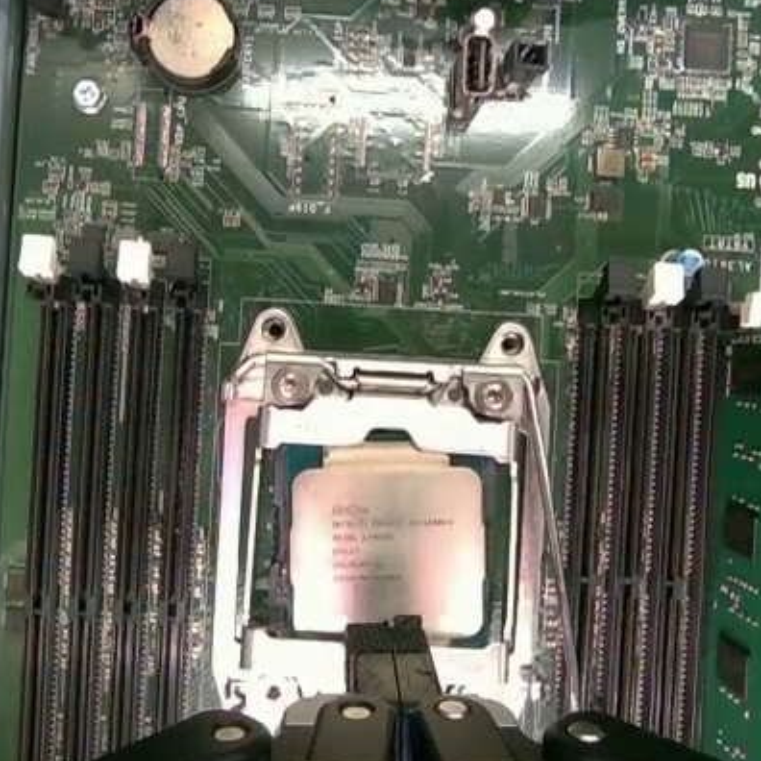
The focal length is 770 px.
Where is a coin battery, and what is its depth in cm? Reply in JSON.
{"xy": [191, 35], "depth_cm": 17.3}
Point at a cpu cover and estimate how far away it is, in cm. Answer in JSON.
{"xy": [248, 533], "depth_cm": 17.4}
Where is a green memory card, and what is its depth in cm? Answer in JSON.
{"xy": [742, 533], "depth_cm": 16.3}
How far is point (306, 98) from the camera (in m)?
0.180
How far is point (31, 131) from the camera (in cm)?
17.8
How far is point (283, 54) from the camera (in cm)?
18.0
